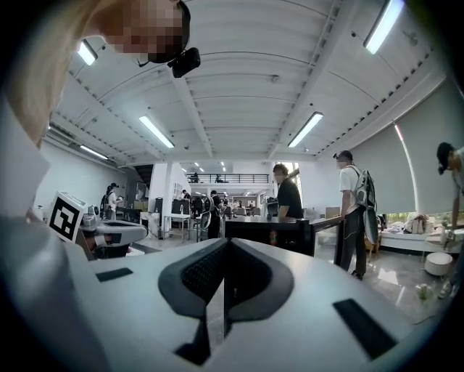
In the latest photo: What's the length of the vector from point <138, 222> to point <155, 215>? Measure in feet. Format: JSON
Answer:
{"estimate_ft": 3.7}
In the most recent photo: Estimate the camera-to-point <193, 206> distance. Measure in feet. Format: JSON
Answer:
{"estimate_ft": 12.6}
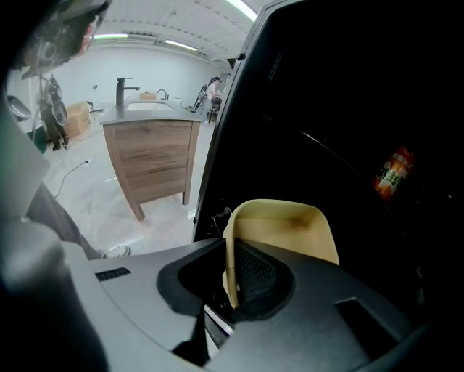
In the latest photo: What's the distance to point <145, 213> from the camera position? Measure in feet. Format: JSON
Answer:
{"estimate_ft": 2.6}
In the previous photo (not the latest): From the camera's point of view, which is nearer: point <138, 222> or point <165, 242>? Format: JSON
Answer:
{"estimate": "point <165, 242>"}
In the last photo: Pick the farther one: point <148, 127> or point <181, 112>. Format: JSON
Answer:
{"estimate": "point <181, 112>"}
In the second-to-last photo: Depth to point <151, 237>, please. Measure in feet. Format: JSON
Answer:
{"estimate_ft": 9.2}
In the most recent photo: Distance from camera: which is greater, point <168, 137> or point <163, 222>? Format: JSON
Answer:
{"estimate": "point <163, 222>"}
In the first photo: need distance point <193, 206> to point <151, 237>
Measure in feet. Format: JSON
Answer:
{"estimate_ft": 5.8}
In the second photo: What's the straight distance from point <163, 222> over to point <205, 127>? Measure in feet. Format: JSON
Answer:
{"estimate_ft": 10.4}
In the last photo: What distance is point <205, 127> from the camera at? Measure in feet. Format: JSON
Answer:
{"estimate_ft": 10.4}
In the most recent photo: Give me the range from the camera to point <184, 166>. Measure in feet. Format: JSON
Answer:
{"estimate_ft": 2.3}
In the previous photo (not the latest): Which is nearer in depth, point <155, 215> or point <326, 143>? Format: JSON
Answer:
{"estimate": "point <326, 143>"}
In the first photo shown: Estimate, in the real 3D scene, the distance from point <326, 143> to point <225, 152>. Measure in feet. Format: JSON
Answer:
{"estimate_ft": 10.6}
